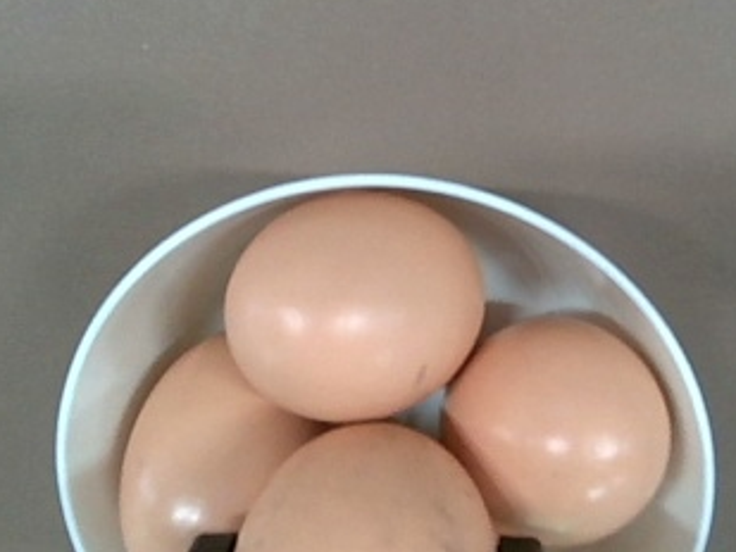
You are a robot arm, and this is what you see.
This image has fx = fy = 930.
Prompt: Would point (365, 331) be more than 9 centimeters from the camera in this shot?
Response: Yes.

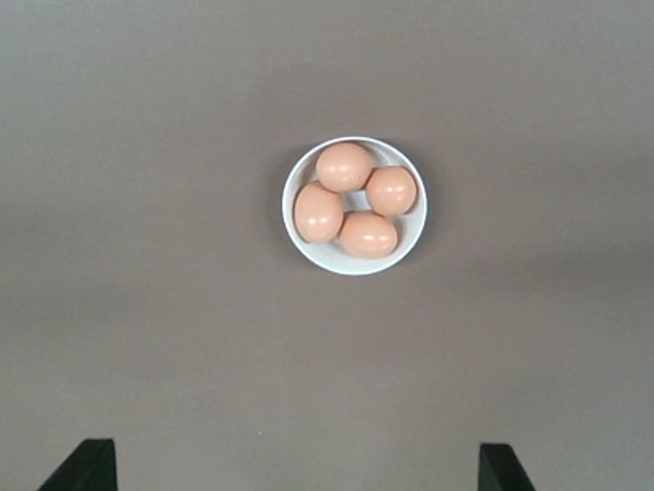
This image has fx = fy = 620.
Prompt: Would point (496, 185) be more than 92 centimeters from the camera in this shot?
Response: No.

